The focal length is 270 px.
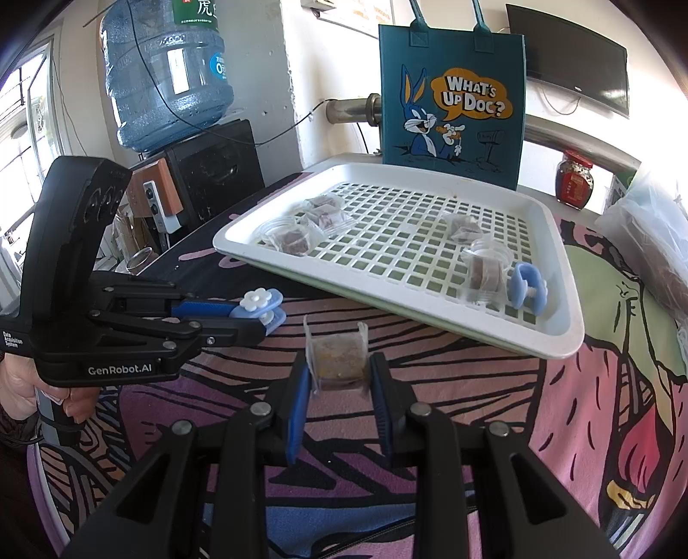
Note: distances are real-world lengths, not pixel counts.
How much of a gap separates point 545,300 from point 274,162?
0.578m

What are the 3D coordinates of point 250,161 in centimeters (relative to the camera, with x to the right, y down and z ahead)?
(-19.4, -27.8, 49.4)

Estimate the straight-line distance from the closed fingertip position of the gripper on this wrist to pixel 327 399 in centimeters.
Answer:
3.4

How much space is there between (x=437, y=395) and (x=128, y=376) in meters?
0.164

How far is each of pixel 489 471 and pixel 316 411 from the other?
0.348 feet

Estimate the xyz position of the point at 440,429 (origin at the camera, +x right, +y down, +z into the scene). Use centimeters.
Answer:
(3.0, 4.2, 6.7)

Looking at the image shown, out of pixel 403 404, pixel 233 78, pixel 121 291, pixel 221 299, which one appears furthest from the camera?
pixel 233 78

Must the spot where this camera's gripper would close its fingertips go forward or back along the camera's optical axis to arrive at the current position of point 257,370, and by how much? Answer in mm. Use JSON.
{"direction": "forward", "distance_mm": 35}

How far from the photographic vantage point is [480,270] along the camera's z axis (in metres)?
0.171

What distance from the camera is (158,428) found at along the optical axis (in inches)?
5.08

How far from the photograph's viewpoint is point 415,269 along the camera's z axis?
20.8 cm

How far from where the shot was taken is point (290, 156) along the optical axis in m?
0.519

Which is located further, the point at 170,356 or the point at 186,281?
the point at 186,281

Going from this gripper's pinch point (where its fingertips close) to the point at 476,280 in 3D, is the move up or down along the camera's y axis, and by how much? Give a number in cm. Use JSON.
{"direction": "up", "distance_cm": 4.4}

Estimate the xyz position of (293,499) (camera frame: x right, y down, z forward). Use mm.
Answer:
(-24, 106, 102)

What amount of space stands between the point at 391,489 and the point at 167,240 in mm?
607

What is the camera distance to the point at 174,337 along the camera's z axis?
0.382 feet

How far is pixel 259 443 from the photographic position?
0.219ft

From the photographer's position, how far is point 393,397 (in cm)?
8.7

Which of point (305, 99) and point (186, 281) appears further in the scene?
point (305, 99)

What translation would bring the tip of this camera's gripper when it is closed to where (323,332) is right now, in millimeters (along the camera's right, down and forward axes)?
(-13, -7, 56)

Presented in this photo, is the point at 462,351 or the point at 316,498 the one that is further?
the point at 462,351

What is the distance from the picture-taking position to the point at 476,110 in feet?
1.056

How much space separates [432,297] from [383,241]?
4.35 inches

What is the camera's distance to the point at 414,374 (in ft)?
0.500

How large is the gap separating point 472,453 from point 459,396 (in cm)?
8.2

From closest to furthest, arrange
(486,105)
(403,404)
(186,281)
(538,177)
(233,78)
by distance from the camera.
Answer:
(403,404) → (186,281) → (486,105) → (233,78) → (538,177)
